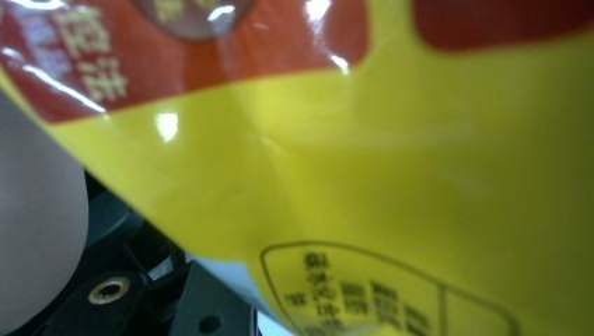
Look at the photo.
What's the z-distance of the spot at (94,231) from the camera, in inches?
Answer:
It's 10.4 in away.
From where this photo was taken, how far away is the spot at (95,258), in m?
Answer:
It's about 0.262 m away.
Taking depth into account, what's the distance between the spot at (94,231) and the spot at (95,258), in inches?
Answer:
Roughly 0.9 in in a straight line.
